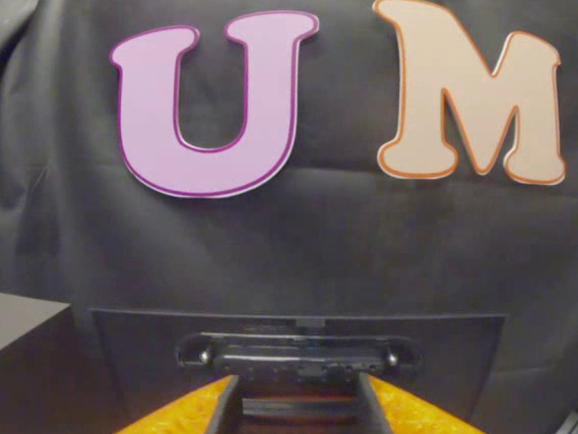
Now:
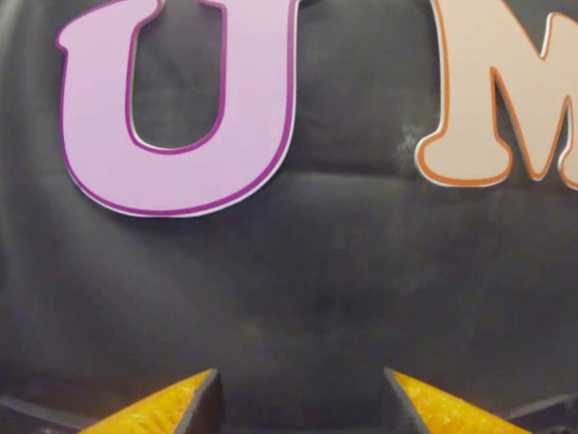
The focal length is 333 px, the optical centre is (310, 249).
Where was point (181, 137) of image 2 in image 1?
[215, 140]
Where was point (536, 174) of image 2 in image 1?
[481, 169]
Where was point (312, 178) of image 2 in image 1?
[307, 172]
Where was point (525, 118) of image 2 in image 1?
[471, 126]
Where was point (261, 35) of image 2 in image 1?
[272, 69]
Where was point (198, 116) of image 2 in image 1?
[227, 126]
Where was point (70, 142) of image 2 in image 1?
[127, 142]
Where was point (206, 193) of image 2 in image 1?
[231, 181]
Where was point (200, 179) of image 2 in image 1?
[227, 172]
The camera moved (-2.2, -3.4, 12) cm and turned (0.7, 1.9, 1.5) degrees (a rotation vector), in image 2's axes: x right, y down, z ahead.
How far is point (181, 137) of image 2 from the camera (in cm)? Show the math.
Same point in image 1: (215, 140)
Lens distortion: too large to triangulate
Depth by eye ~ 27.0 cm
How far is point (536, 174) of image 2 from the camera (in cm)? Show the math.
Same point in image 1: (481, 169)
Lens distortion: too large to triangulate
Depth by eye ~ 27.9 cm
